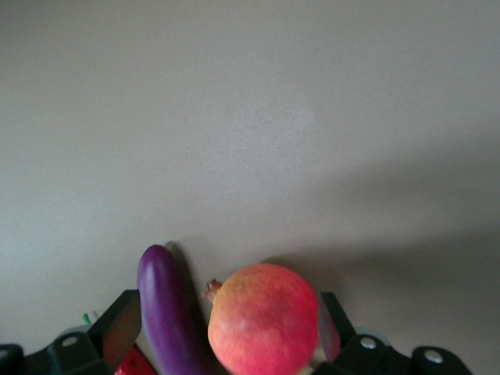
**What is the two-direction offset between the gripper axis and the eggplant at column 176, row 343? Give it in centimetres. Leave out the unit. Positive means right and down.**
[-4.6, 6.5]

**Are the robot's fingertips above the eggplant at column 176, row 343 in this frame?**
yes

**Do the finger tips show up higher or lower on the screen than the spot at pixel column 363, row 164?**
lower

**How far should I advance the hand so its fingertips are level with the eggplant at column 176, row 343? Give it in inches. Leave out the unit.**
2.3

